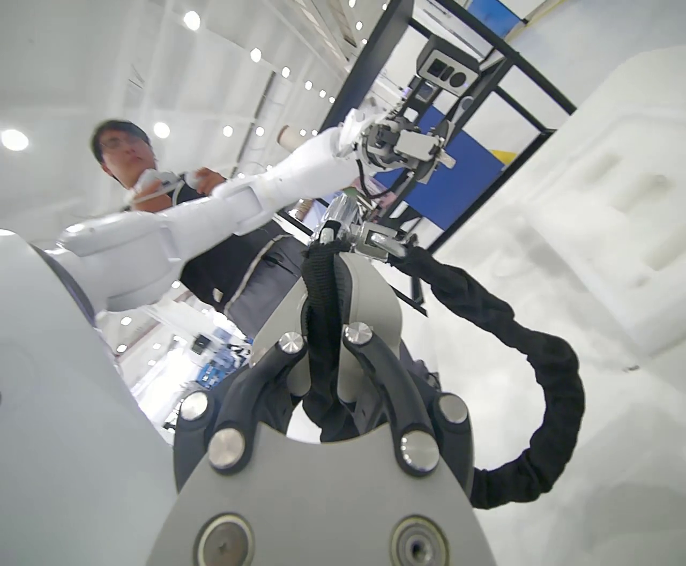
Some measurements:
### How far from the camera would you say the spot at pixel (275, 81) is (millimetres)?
About 4337 millimetres.

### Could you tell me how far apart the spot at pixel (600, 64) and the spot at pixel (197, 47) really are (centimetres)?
About 380.7 centimetres.

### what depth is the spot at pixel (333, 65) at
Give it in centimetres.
About 500.0 centimetres.

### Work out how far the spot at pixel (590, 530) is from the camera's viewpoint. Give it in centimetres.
About 16.5 centimetres.

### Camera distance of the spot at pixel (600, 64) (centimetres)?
About 150.2 centimetres.

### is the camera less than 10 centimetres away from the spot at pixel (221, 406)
Yes.

